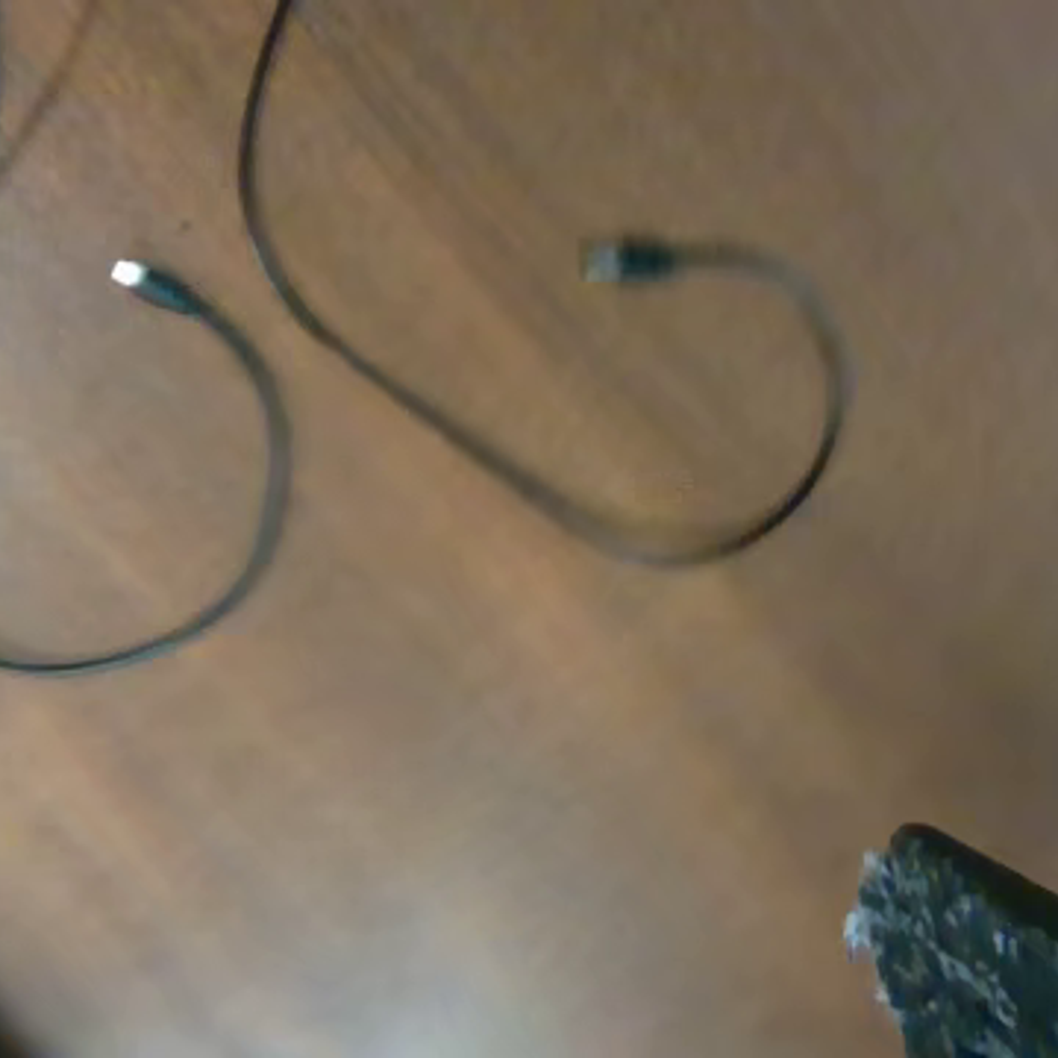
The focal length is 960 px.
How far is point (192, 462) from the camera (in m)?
0.339
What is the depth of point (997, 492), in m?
0.373
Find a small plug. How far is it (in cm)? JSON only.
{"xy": [627, 260], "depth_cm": 35.8}
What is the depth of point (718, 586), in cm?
35.9
